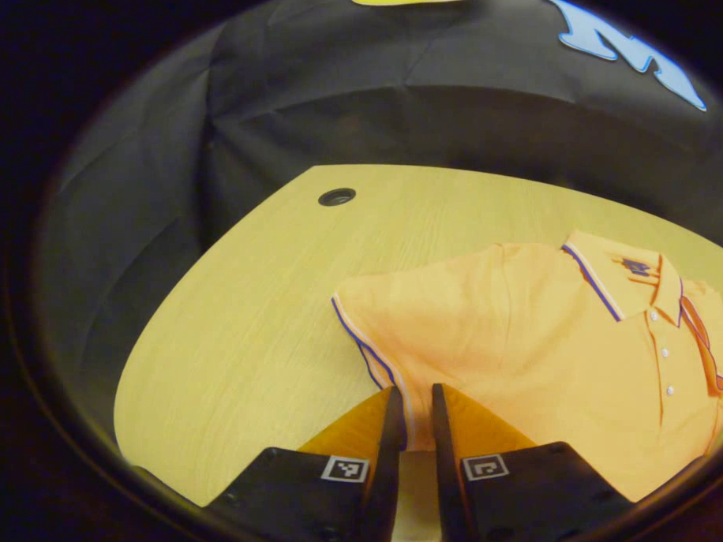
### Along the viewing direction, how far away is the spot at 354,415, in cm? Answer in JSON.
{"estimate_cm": 10.6}

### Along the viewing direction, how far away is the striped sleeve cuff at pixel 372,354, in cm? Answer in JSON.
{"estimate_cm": 15.9}

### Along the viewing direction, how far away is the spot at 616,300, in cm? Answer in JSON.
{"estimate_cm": 14.0}

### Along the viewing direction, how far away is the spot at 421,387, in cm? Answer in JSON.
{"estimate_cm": 13.6}

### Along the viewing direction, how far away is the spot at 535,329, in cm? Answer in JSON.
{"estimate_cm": 14.7}

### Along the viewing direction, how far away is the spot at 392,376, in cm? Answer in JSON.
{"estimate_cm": 14.3}

